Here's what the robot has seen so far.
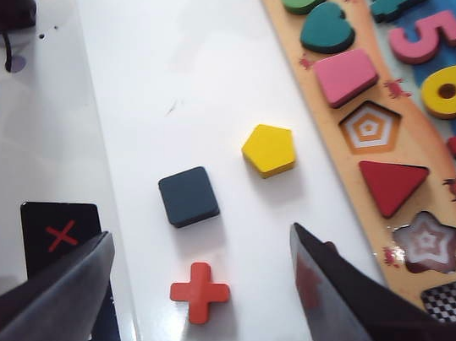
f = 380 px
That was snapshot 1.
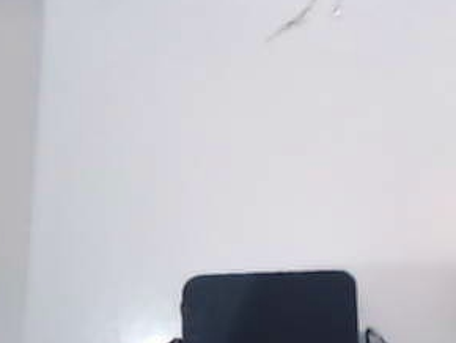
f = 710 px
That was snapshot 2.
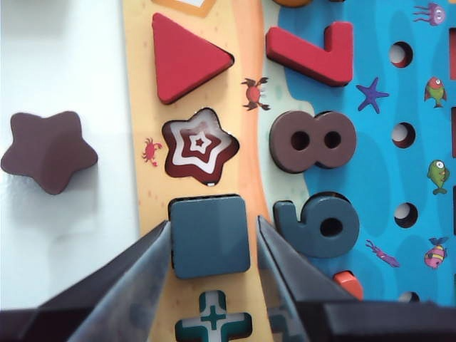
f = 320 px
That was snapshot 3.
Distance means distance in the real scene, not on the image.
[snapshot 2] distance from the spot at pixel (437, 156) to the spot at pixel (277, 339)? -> roughly 52 mm
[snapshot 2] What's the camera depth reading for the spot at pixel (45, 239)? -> roughly 154 mm
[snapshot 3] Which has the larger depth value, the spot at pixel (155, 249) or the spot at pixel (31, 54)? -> the spot at pixel (31, 54)
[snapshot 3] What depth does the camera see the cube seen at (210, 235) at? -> roughly 141 mm
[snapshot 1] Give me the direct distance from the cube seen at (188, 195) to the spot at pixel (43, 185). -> roughly 142 mm
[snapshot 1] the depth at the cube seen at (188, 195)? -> roughly 247 mm
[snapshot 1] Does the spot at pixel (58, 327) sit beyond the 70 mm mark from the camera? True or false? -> true
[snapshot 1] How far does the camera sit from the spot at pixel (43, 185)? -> roughly 313 mm
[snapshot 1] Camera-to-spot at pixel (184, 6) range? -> roughly 307 mm
